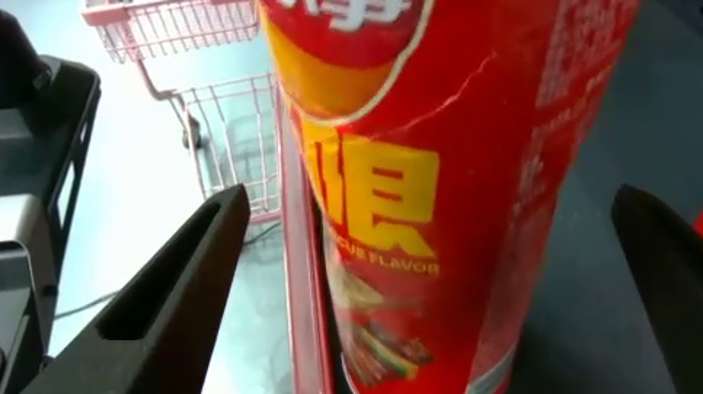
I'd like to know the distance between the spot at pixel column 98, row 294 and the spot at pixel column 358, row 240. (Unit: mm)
1458 millimeters.
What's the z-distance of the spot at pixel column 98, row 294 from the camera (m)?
1.357 meters.
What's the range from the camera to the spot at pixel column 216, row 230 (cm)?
10.7 centimeters.
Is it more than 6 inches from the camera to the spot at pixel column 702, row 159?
Yes.
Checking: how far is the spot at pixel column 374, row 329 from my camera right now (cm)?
11.6 centimeters.
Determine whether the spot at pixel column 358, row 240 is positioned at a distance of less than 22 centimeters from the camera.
Yes.
